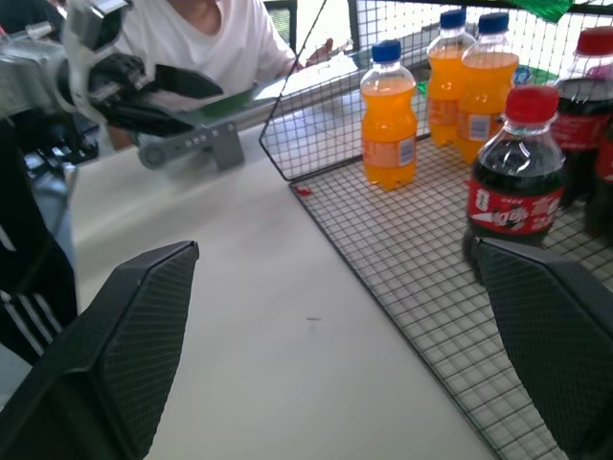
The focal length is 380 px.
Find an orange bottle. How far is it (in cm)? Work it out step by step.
Position in the image: (388, 86)
Opposite edges: (387, 40), (391, 189)
Size in pixels = √((391 - 387)² + (189 - 40)²) = 149 px
Actual size ≈ 16.0 cm
Distance from the camera = focal length × actual size / size in pixels = 380 × 16.0 / 149 = 40.8 cm
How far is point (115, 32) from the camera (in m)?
0.347
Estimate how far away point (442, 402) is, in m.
0.246
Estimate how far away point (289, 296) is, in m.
0.341
